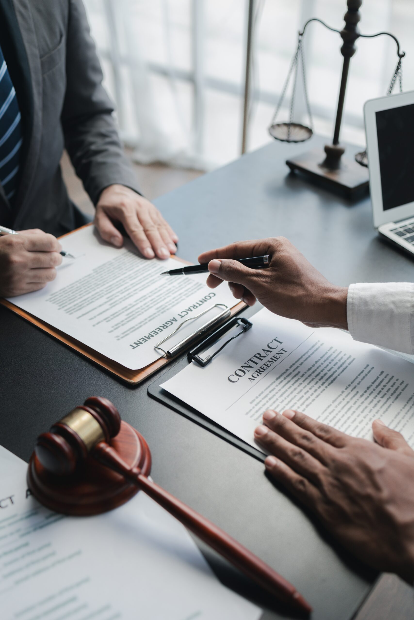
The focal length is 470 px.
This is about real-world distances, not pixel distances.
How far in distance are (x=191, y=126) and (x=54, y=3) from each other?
7.04 feet

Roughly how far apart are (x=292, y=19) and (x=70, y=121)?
179 cm

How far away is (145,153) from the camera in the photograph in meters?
3.46

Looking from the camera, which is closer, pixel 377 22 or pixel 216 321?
pixel 216 321

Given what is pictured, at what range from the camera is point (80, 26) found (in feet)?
4.25

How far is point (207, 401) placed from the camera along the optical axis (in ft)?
2.25

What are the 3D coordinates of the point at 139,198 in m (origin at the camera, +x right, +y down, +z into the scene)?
(-0.17, -0.27, 1.17)

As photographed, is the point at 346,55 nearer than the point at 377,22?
Yes

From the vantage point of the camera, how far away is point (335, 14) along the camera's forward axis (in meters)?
2.38

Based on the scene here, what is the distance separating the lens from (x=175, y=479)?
595mm

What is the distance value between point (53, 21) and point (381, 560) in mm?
1339

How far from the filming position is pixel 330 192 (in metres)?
1.25

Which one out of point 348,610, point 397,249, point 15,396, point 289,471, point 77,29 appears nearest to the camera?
point 348,610

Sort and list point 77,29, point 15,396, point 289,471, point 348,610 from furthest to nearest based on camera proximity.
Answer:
point 77,29
point 15,396
point 289,471
point 348,610

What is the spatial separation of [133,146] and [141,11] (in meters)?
0.90

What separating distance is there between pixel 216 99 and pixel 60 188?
2218mm

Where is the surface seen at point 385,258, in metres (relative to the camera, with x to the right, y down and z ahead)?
(0.38, -0.11, 1.01)

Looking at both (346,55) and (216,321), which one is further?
(346,55)

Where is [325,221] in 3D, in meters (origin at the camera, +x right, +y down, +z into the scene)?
(0.28, -0.21, 1.13)

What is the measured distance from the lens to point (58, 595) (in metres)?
0.49

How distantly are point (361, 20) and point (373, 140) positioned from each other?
5.55ft

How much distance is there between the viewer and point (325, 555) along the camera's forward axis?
515 mm

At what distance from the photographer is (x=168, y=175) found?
3285mm
